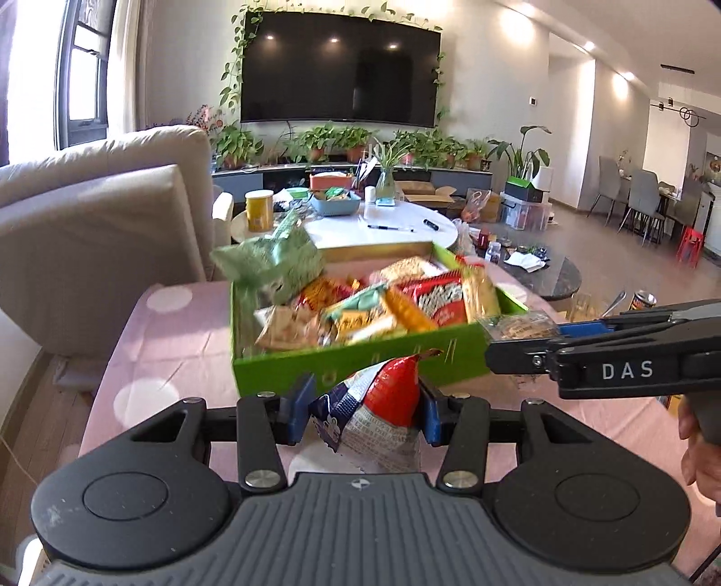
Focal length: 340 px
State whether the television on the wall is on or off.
Switched off
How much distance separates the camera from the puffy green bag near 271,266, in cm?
33.0 cm.
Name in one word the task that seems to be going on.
Sorting
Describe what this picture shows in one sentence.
A black gripper holds a red, white and blue wrapped packet in front of a green box of packaged snacks on a pink-covered table, with a living room behind.
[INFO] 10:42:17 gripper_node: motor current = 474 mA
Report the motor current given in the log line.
474 mA
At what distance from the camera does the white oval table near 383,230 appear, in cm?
103.7 cm.
